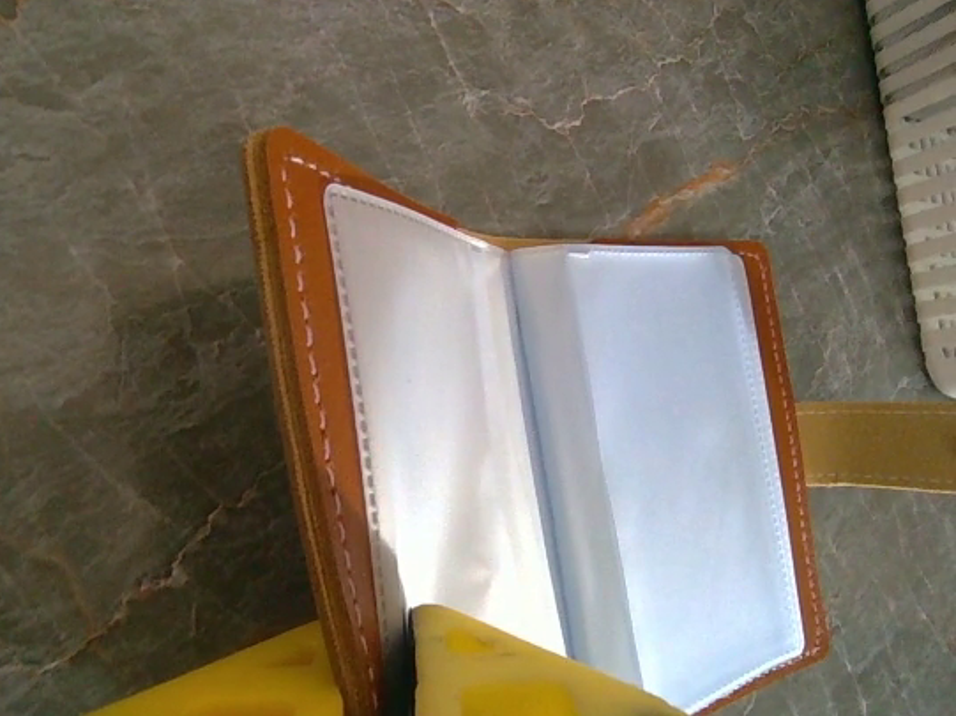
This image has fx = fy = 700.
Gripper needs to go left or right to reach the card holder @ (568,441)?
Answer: Right, that's it.
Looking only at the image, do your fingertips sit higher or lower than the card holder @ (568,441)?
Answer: In the image, the fingertips appear lower than the card holder @ (568,441).
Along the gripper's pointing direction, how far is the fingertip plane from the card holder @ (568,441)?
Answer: Something like 0.048 metres.
